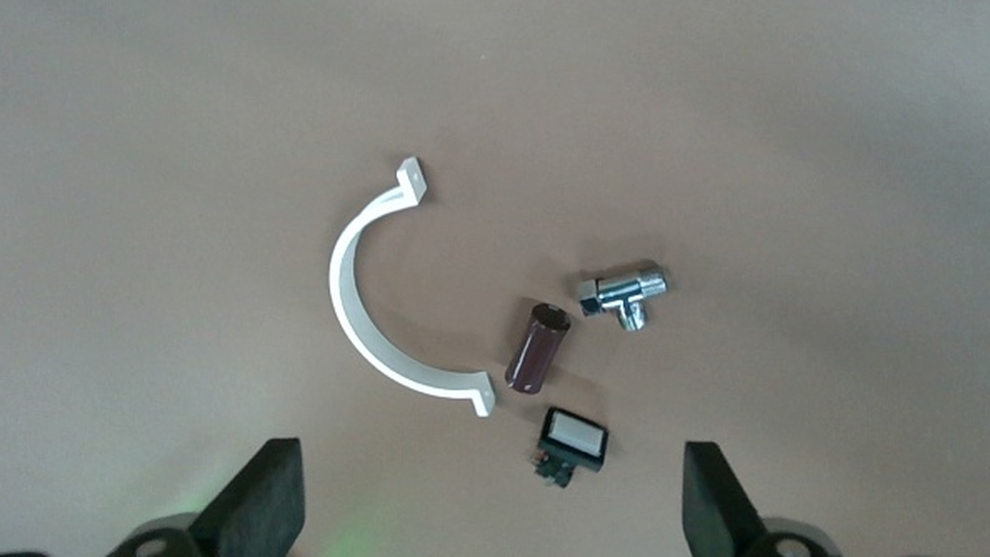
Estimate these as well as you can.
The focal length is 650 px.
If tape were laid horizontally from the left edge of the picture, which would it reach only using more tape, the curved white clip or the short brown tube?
the short brown tube
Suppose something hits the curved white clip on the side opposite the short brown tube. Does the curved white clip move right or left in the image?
right
